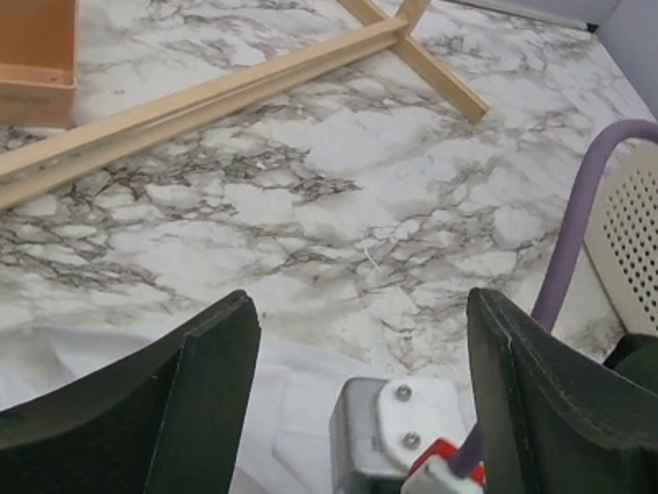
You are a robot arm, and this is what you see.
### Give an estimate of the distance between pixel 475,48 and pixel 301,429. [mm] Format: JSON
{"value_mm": 572}

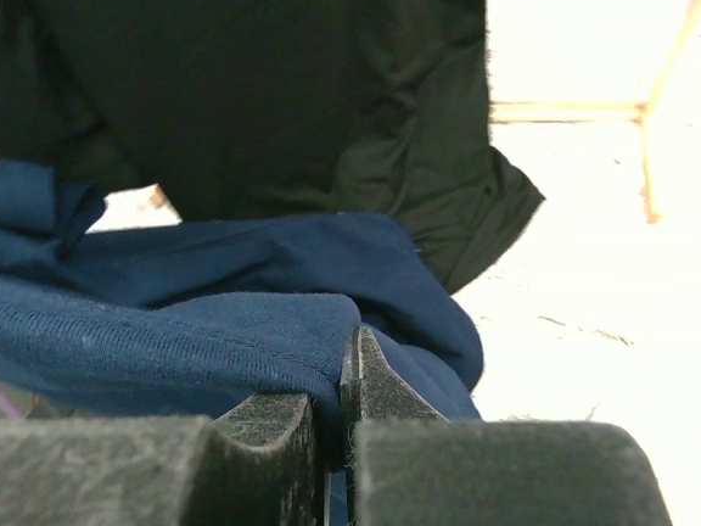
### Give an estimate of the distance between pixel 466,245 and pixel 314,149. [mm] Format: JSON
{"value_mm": 190}

